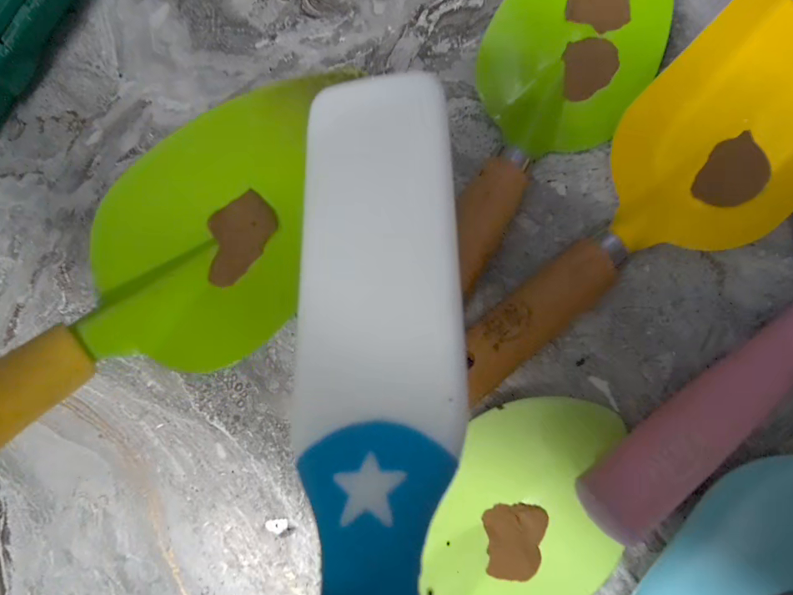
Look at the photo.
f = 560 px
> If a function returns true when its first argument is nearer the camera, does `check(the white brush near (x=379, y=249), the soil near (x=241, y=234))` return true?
Yes.
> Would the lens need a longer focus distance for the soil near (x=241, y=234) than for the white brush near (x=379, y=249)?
Yes.
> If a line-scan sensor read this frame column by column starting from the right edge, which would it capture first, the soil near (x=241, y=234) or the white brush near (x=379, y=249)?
The white brush.
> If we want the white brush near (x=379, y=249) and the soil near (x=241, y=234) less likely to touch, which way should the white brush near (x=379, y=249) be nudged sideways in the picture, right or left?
Right.
